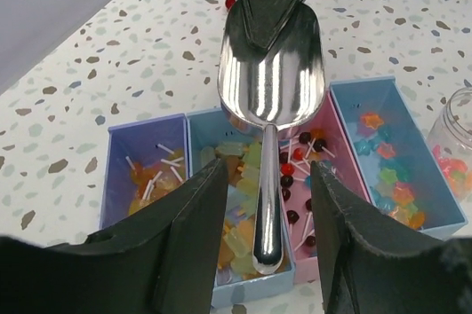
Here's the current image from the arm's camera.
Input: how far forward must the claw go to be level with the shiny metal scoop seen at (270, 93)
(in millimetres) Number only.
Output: 53
